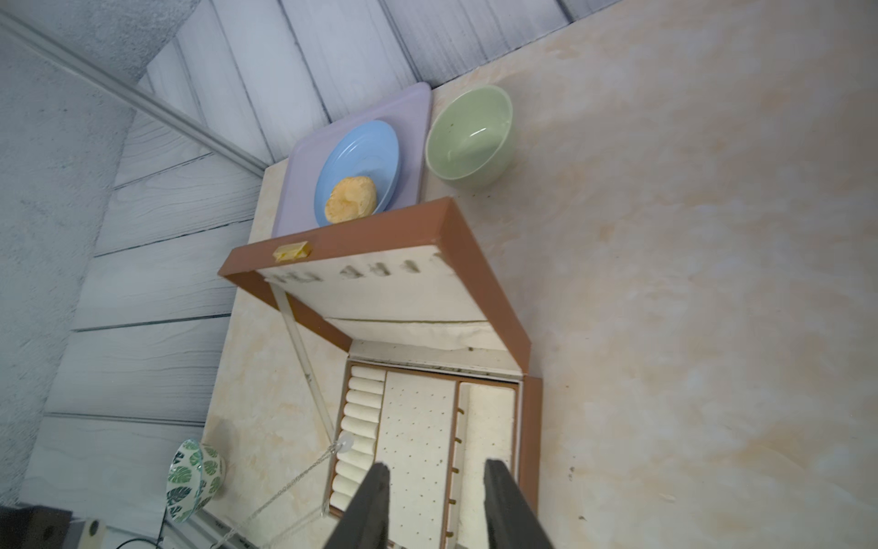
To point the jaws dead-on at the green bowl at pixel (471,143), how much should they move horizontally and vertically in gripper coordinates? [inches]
Right by 1.8 inches, up by 2.6 inches.
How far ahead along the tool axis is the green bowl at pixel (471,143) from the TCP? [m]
0.384 metres.
